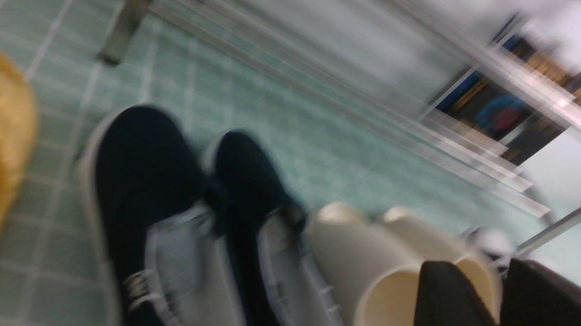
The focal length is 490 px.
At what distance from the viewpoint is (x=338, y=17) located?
2.293ft

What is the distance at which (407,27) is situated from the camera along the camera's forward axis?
71.6cm

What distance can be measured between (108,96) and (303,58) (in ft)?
1.043

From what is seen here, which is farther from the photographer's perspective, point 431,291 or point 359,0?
point 359,0

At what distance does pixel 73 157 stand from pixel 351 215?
0.856 ft

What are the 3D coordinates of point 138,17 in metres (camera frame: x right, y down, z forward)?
(-0.149, -0.144, 0.489)

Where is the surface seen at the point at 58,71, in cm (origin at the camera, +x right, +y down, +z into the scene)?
(-20.6, -8.2, 44.2)

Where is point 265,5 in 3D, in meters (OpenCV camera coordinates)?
(-0.034, -0.216, 0.676)

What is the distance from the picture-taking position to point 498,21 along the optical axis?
709mm

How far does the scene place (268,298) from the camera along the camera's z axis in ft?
1.027

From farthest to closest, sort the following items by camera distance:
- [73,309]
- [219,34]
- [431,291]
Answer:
[219,34]
[73,309]
[431,291]

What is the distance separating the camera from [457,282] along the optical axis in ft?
0.332

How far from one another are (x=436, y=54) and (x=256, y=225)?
0.517 meters

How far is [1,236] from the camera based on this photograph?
0.312 m

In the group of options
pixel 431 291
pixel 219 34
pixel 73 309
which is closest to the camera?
pixel 431 291

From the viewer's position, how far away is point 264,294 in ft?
1.036

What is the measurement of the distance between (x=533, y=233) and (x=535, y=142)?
15.9 centimetres

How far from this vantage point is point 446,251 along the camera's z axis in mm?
475

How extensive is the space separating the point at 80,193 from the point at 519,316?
333 millimetres

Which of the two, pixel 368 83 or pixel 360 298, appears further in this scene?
pixel 368 83

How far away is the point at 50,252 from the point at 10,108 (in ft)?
0.319

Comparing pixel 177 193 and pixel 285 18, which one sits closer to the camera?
pixel 177 193

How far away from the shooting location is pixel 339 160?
629 millimetres
